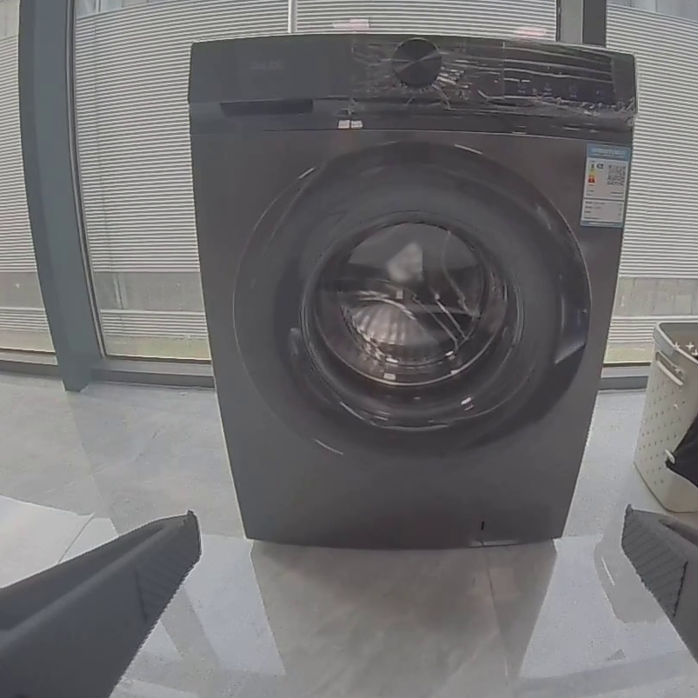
Does the grey washing machine seen at (410, 207) stretch wider than 70 centimetres?
Options: No | Yes
No
